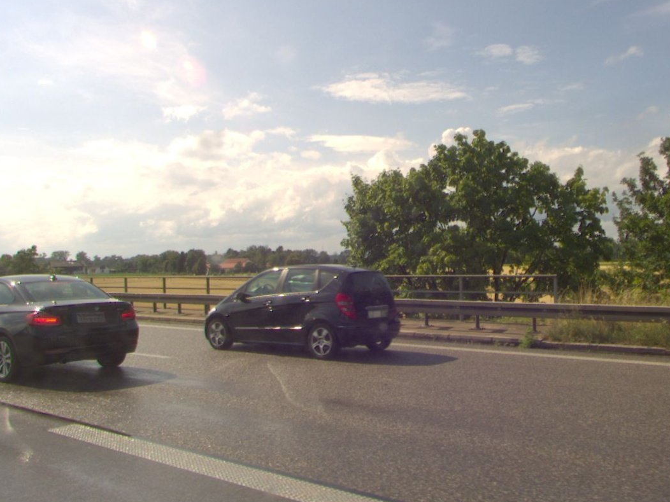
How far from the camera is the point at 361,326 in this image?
9.99 meters

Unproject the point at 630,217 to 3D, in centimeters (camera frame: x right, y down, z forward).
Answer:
(953, -105, 1973)

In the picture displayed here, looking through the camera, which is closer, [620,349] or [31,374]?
[31,374]

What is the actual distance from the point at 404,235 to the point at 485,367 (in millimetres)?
13765

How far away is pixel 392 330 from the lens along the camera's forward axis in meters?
10.3

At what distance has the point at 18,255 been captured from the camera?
162 feet

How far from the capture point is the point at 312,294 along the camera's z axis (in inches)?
418

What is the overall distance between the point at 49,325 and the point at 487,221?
59.1 ft

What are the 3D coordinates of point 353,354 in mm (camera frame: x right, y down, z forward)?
(306, 1590, 9980)

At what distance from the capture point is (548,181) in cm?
2334

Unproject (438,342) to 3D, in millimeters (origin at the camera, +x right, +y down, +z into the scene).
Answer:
(2179, 1848, 12982)

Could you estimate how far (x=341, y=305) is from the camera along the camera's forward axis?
33.1ft

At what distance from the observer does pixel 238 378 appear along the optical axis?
870 cm

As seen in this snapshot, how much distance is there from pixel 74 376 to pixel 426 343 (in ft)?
21.7

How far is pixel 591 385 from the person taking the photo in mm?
7752

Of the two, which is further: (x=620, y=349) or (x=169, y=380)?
(x=620, y=349)

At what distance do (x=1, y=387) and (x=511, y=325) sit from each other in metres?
10.4

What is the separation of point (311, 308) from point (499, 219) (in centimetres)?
1730

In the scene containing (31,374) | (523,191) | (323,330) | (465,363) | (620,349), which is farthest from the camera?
(523,191)

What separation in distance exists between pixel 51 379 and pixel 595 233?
19943 millimetres

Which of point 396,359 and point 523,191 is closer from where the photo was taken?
point 396,359

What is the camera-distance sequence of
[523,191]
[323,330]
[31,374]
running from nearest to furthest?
[31,374] → [323,330] → [523,191]

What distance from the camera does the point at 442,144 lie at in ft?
73.5
